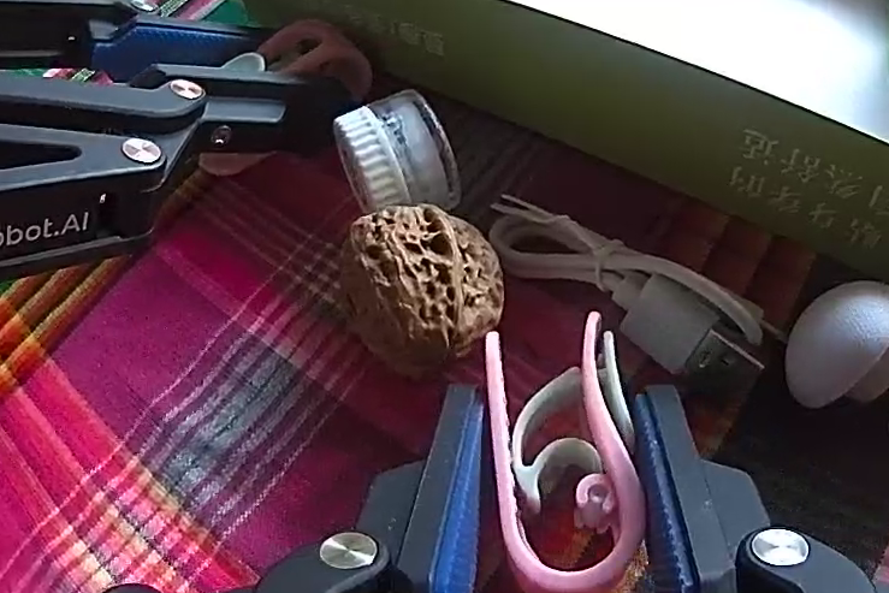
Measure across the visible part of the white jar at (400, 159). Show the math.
Real size ≈ 2.1 cm
Endpoints: (348, 178), (449, 142)
Size in the image = √((449 - 348)² + (178 - 142)²) = 107 px
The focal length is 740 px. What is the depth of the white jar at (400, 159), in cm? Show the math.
Distance = focal length · real size / size in the image = 740 · 2.1 / 107 = 14.5 cm
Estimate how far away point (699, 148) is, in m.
0.145
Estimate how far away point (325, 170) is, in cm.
16.9
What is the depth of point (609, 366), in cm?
11.9
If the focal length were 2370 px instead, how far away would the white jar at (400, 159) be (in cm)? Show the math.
Distance = focal length · real size / size in the image = 2370 · 2.1 / 107 = 46.5 cm
